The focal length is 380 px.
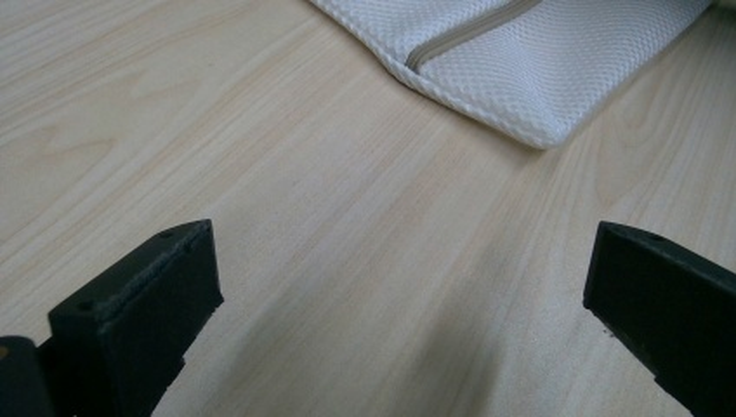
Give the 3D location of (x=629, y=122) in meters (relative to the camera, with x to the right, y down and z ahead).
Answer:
(0.122, -0.040, 0.175)

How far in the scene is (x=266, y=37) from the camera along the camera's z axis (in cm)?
18.0

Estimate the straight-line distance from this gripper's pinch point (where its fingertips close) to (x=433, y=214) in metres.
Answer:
0.031

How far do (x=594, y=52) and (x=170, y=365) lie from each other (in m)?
0.232

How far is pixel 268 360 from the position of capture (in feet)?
0.364

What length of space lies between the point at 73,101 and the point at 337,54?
0.366ft

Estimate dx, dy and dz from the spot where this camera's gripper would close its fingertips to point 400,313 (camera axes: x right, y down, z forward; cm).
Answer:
(0.1, 2.6, 0.8)

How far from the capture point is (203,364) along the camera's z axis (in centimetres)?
10.9

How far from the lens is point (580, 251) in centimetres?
13.9

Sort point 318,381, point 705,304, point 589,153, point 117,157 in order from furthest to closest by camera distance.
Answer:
1. point 589,153
2. point 117,157
3. point 318,381
4. point 705,304

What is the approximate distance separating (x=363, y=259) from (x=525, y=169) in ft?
0.258

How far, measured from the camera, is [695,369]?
66 mm

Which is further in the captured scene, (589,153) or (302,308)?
(589,153)

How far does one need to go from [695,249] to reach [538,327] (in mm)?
77

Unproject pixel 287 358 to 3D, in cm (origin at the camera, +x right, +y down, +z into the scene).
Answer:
(-2.4, 4.5, 11.2)

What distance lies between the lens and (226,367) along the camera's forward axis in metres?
0.109

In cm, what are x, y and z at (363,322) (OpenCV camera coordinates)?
(-0.1, 3.6, 11.9)

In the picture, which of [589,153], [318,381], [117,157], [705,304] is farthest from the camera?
[589,153]

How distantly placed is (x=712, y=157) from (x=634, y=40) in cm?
8.0

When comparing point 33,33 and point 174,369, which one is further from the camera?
point 33,33

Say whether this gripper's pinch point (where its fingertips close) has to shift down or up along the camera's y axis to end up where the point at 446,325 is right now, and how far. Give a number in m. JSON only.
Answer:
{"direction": "down", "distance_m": 0.030}

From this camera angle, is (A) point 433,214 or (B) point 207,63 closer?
(A) point 433,214

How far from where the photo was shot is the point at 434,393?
0.111m

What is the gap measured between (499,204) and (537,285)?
0.033 metres

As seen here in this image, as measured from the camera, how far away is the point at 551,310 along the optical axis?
127 millimetres

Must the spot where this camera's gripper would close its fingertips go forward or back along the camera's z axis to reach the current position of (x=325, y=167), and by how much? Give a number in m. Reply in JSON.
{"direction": "forward", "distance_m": 0.033}

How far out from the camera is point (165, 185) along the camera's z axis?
0.136m
